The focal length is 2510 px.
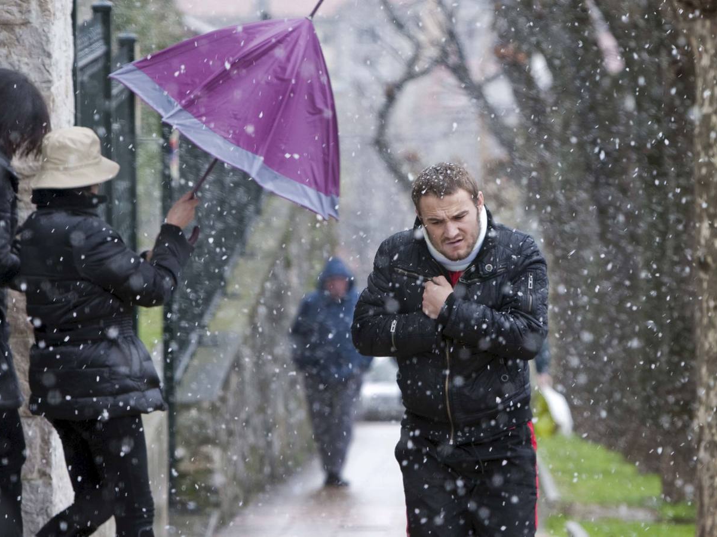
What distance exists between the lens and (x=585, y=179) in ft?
95.2

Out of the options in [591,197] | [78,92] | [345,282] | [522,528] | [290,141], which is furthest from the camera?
[591,197]

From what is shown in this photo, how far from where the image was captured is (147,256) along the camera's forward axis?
10.9m

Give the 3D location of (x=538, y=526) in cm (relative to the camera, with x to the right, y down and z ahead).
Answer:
(136, 195, 1896)

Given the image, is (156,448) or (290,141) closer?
(290,141)

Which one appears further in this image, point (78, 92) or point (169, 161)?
point (169, 161)

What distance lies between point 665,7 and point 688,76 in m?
2.27

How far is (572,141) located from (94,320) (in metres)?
19.0

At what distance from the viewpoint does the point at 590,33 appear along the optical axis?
2756cm

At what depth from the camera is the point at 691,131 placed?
22.3 meters

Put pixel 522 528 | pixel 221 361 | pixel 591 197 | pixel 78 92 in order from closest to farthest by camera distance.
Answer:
pixel 522 528
pixel 78 92
pixel 221 361
pixel 591 197

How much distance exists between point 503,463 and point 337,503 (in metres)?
12.1

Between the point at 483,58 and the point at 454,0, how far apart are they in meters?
2.41

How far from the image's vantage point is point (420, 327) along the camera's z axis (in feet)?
29.4

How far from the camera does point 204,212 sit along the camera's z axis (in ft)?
66.7

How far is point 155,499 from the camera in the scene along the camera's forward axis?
1520 cm

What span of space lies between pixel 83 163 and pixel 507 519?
2.43 m

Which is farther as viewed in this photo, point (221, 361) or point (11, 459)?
point (221, 361)

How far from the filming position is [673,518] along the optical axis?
20.3 metres

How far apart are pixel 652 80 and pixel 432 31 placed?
31.4 meters

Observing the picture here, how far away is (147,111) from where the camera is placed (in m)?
25.6

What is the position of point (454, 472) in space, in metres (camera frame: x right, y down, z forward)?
(0.35, 0.75, 9.15)

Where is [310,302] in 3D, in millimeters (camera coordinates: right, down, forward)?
(-453, 324, 23623)
